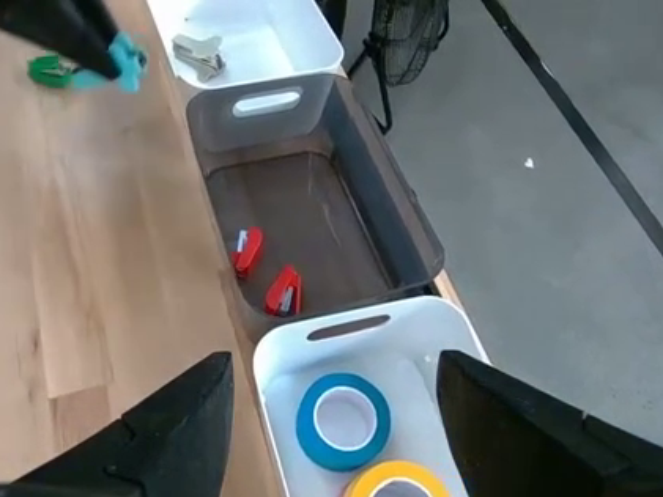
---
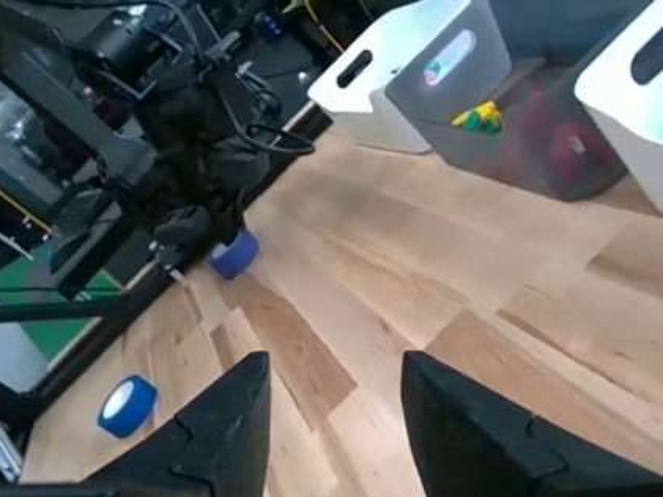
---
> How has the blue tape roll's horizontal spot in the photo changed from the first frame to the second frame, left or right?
left
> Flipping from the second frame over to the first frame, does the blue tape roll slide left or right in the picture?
right
